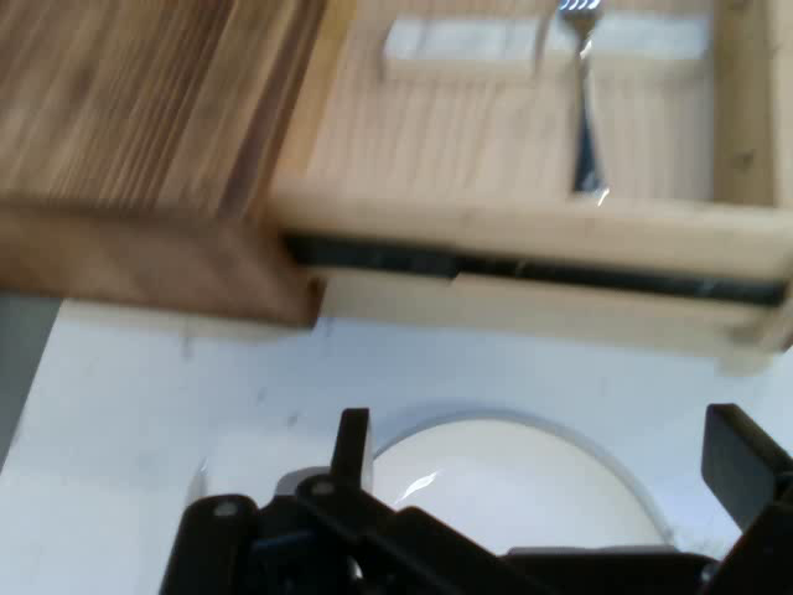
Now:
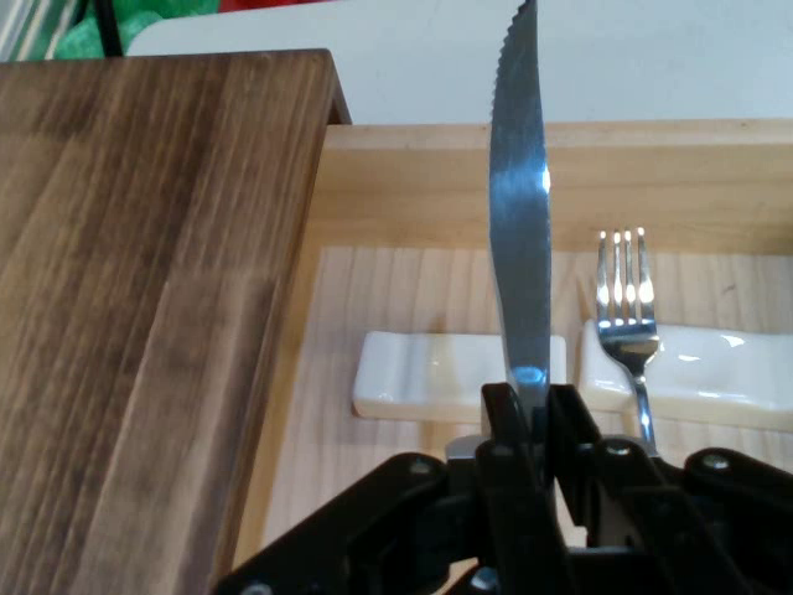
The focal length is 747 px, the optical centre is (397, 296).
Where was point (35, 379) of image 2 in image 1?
out of view
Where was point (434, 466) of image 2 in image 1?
on the gripper
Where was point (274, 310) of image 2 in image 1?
out of view
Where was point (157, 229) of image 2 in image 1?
out of view
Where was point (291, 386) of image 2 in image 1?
[338, 62]
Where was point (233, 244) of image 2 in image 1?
out of view
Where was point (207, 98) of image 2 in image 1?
out of view
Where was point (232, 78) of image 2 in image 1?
out of view
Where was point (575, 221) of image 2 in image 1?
out of view
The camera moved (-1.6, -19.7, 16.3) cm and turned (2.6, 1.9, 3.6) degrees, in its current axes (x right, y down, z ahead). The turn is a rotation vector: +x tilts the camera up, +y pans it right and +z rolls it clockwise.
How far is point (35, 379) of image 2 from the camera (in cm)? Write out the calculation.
Same point in image 1: out of view, so can't triangulate
Depth by eye ≈ 30.4 cm
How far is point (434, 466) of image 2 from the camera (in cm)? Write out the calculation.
Same point in image 1: it moves with the camera, so can't triangulate
Depth by eye ≈ 13.4 cm
